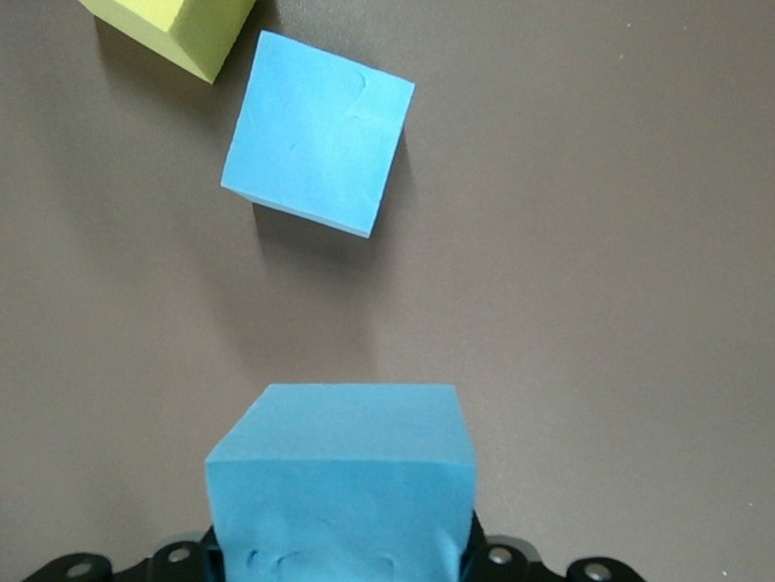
Query: Packing a shelf left to right in the order shown in the photo, does the light blue block at [323, 115] go in after or before the yellow block at [191, 33]?
Result: after
Query: Which side of the frame, left or right, would you cut away to lose the yellow block at [191, 33] while keeping the light blue block at [323, 115]?
Result: left
